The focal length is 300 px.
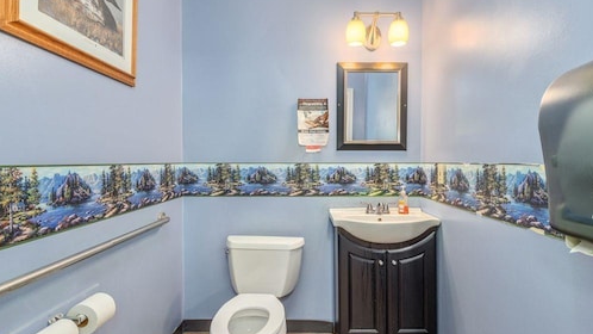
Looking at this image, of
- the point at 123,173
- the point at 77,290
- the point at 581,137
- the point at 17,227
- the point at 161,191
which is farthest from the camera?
the point at 161,191

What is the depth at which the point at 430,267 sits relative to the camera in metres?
1.76

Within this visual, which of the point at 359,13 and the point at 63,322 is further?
the point at 359,13

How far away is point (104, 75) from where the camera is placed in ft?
4.24

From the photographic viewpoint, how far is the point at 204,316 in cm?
211

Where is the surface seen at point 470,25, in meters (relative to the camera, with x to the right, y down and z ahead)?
(0.85, -0.68, 1.47)

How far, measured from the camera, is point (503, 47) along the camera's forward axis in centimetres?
121

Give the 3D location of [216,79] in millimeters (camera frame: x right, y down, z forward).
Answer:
(-553, -602, 2132)

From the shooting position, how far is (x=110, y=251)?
4.30ft

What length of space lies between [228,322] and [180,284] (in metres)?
0.74

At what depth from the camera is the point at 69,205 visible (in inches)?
43.5

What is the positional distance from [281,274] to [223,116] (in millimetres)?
1138

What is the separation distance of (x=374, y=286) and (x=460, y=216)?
0.64 meters

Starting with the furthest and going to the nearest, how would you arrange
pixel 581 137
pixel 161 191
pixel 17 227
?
1. pixel 161 191
2. pixel 17 227
3. pixel 581 137

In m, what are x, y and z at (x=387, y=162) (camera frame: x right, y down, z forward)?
(0.64, -0.03, 2.10)

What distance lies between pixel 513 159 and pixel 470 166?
33 cm

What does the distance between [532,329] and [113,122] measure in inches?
72.1

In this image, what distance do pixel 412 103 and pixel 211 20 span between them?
1506 mm

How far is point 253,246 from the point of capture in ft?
6.07

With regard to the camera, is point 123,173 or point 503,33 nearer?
point 503,33

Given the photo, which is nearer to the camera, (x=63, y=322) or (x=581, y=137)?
(x=581, y=137)

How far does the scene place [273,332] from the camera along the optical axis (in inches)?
55.1

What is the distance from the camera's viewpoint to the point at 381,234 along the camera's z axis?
5.71 feet
